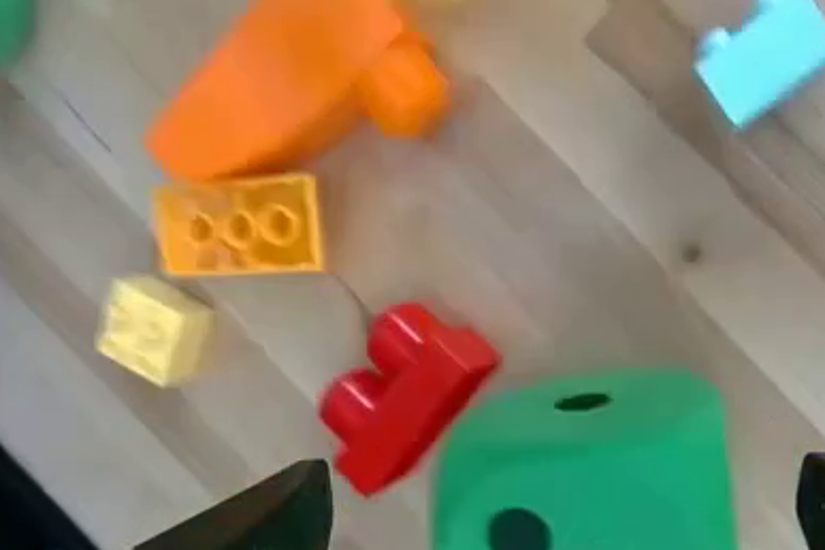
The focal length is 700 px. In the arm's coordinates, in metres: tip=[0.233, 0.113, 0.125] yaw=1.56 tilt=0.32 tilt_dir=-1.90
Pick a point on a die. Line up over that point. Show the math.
Die: pixel (583, 540)
Spot straight below the gripper: (668, 334)
Error right in the picture ≈ -0.011 m
Error up in the picture ≈ -0.038 m
Picture right, in the arm's axes = (cos(yaw), sin(yaw)) = (cos(1.56), sin(1.56)) = (0.011, 1.000)
Picture up, in the arm's axes = (-sin(yaw), cos(yaw)) = (-1.000, 0.011)
Move = error right × picture right + error up × picture up = -0.011 × (0.011, 1.000) + (-0.038) × (-1.000, 0.011) = (0.038, -0.011) m
Goal = tip + move = (0.233, 0.113) + (0.038, -0.011) = (0.271, 0.102) m
Distance to move = √(0.038² + (-0.011)²) = 0.040 m
Lined up already (within 0.02 m)? 0.040 ≥ 0.02, so no
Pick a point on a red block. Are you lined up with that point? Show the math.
Red block: pixel (406, 393)
Spot straight below the gripper: (668, 334)
Error right in the picture ≈ -0.080 m
Error up in the picture ≈ -0.018 m
Picture right, in the arm's axes = (cos(yaw), sin(yaw)) = (cos(1.56), sin(1.56)) = (0.011, 1.000)
Picture up, in the arm's axes = (-sin(yaw), cos(yaw)) = (-1.000, 0.011)
Move = error right × picture right + error up × picture up = -0.080 × (0.011, 1.000) + (-0.018) × (-1.000, 0.011) = (0.017, -0.080) m
Goal = tip + move = (0.233, 0.113) + (0.017, -0.080) = (0.250, 0.033) m
Distance to move = √(0.017² + (-0.080)²) = 0.082 m
Lined up (within 0.02 m)? 0.082 ≥ 0.02, so no
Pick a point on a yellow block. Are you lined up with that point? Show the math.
Yellow block: pixel (154, 335)
Spot straight below the gripper: (668, 334)
Error right in the picture ≈ -0.188 m
Error up in the picture ≈ -0.006 m
Picture right, in the arm's axes = (cos(yaw), sin(yaw)) = (cos(1.56), sin(1.56)) = (0.011, 1.000)
Picture up, in the arm's axes = (-sin(yaw), cos(yaw)) = (-1.000, 0.011)
Move = error right × picture right + error up × picture up = -0.188 × (0.011, 1.000) + (-0.006) × (-1.000, 0.011) = (0.004, -0.188) m
Goal = tip + move = (0.233, 0.113) + (0.004, -0.188) = (0.237, -0.075) m
Distance to move = √(0.004² + (-0.188)²) = 0.188 m
Lined up (within 0.02 m)? 0.188 ≥ 0.02, so no
